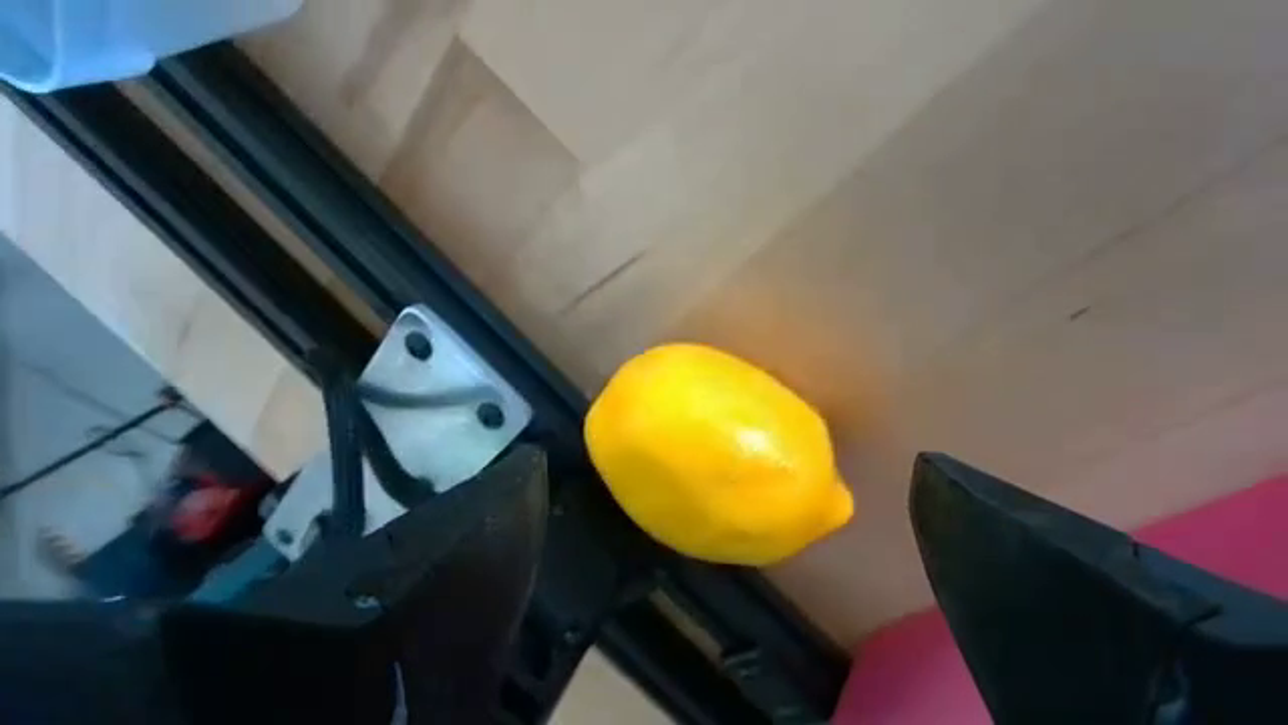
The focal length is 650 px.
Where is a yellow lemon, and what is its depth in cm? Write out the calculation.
Location: (709, 444)
Opposite edges: (624, 365), (804, 544)
Size in the image = sqrt((804 - 624)**2 + (544 - 365)**2) = 254 px
Actual size ~ 6.3 cm
Depth = focal length * actual size / size in the image = 650 * 6.3 / 254 = 16.1 cm
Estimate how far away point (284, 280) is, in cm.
21.8
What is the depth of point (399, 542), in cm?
7.3
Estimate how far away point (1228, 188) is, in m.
0.126
